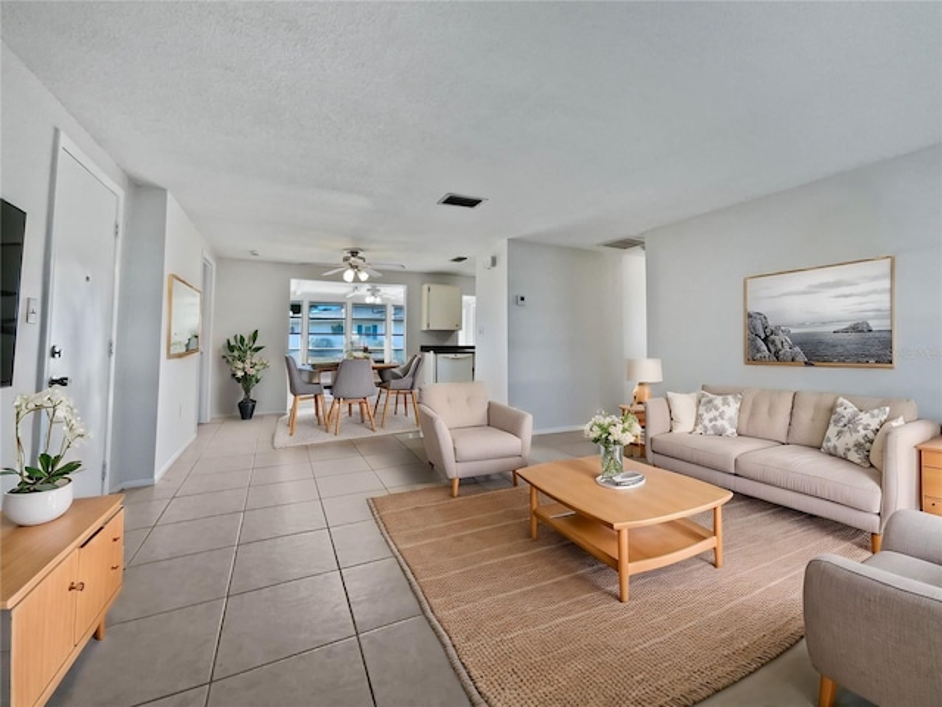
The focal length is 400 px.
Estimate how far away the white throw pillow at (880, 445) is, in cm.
240.7
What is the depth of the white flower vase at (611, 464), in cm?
238.5
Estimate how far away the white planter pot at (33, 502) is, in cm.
139.0
